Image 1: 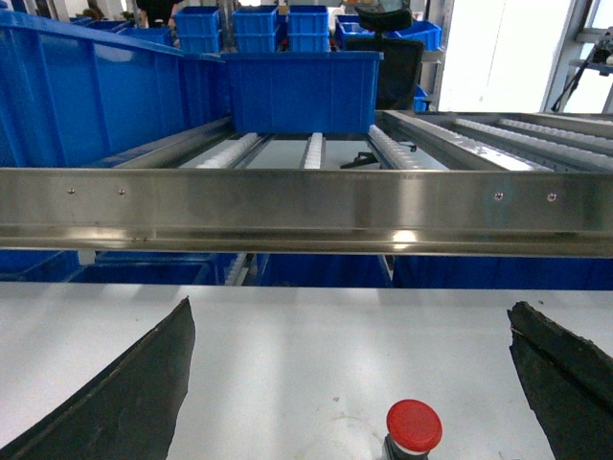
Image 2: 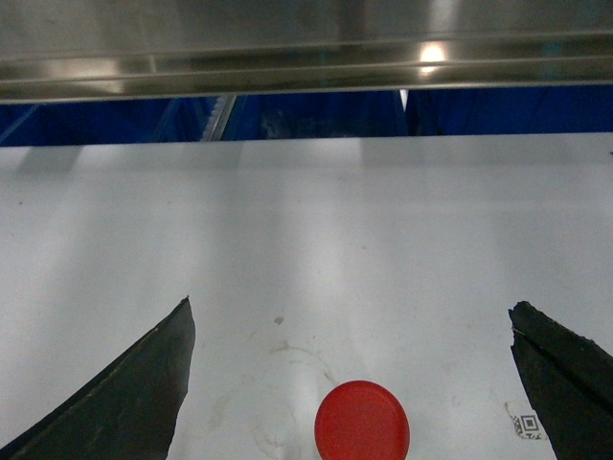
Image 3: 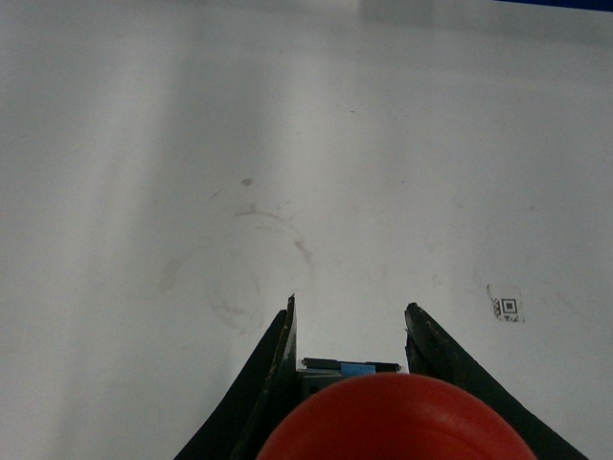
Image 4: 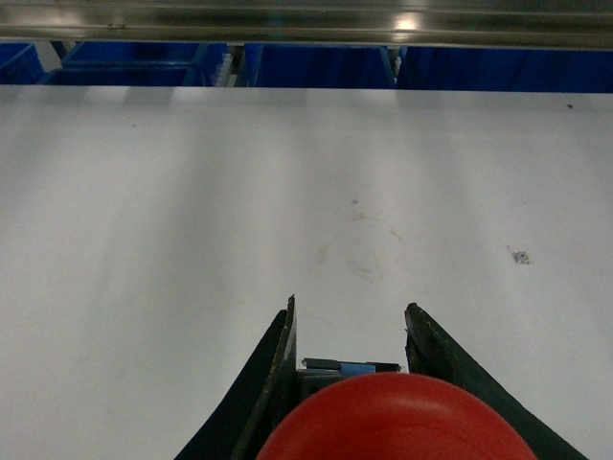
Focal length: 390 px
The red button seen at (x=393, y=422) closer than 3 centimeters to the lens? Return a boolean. false
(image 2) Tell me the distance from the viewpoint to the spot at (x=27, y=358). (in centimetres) approximately 25.4 centimeters
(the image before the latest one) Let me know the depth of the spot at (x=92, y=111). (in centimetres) approximately 22.9 centimeters
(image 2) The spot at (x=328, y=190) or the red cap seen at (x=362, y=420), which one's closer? the red cap seen at (x=362, y=420)
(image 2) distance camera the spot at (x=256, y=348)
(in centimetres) approximately 24.6 centimeters
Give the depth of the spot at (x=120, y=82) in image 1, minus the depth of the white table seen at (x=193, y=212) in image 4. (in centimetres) 19.7 centimeters
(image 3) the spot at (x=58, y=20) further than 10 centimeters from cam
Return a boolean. true
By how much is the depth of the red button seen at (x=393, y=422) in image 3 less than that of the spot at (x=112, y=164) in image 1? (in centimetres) 43.7 centimeters
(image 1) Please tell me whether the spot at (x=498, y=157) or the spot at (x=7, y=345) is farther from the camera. the spot at (x=498, y=157)
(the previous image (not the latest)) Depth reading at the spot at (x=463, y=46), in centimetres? approximately 26.3 centimeters
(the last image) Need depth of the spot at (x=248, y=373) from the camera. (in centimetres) approximately 7.5 centimeters
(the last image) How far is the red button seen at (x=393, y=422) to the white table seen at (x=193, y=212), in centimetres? approximately 33.2 centimeters
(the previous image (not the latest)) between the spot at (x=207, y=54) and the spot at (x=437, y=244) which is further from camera the spot at (x=207, y=54)
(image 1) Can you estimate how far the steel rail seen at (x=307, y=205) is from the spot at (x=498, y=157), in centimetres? approximately 28.6 centimeters
